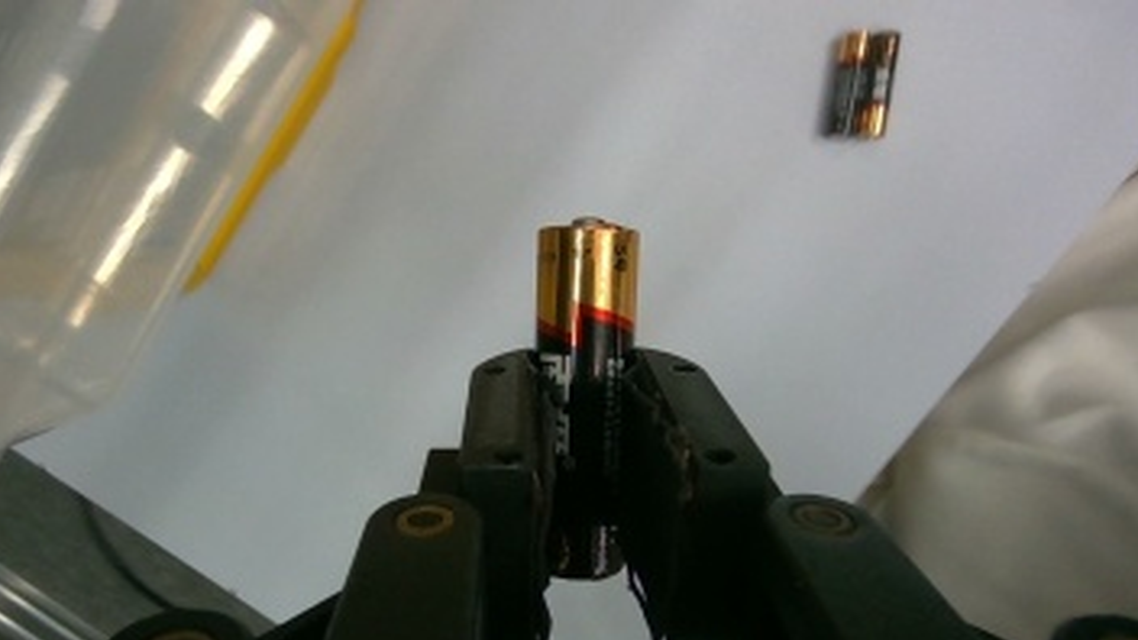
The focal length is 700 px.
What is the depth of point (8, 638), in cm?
105.0
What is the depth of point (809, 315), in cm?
37.8
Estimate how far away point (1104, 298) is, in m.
0.39
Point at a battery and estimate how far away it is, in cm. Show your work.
Pixel: (868, 50)
Endpoints: (836, 78), (890, 86)
Size in the image = √((890 − 836)² + (86 − 78)²) = 55 px
True size ≈ 2.6 cm
Depth = focal length × true size / size in the image = 700 × 2.6 / 55 = 33.1 cm
